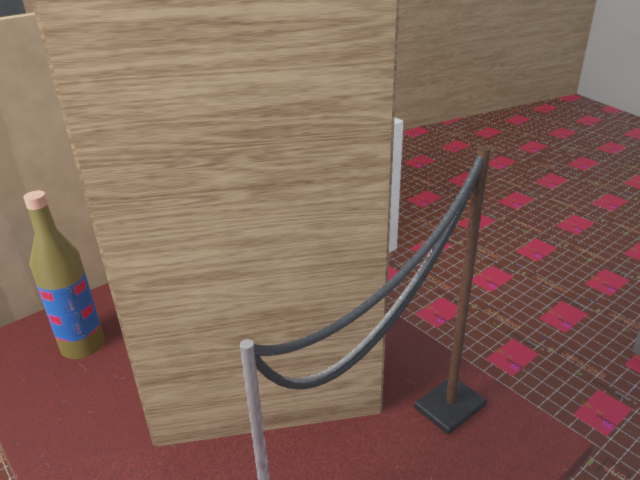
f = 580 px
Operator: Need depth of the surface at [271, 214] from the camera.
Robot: roughly 677 millimetres
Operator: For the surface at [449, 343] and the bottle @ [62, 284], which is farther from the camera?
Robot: the surface at [449, 343]
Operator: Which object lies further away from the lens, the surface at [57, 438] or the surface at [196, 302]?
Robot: the surface at [57, 438]
